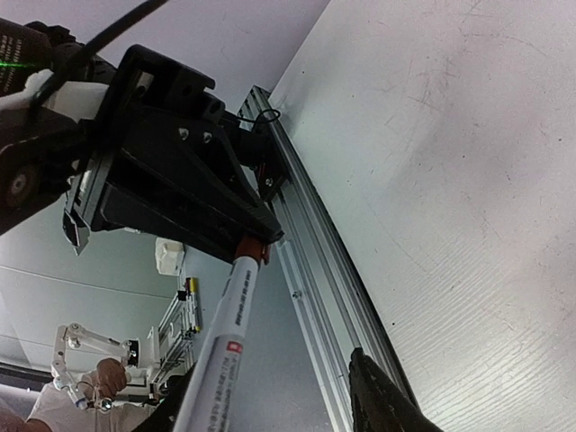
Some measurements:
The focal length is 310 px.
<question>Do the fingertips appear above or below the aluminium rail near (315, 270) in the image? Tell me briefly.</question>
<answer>In the image, the fingertips are below the aluminium rail near (315, 270).</answer>
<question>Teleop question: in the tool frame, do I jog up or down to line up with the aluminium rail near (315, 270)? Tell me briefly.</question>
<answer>Move the gripper down.</answer>
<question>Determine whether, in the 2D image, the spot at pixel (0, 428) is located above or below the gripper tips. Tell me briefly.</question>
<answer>The spot at pixel (0, 428) appears below the gripper tips in the 2D image.</answer>
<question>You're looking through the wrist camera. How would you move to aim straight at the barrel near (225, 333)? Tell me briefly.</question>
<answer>17 mm left and 24 mm up, then it's aligned.</answer>
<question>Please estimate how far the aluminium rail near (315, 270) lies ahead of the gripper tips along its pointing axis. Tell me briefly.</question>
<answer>Around 251 mm forward.</answer>
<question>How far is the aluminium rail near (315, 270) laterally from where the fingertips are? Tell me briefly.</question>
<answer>I'd say 41 mm right.</answer>
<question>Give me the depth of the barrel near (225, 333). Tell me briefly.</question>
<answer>Maybe 79 mm.</answer>
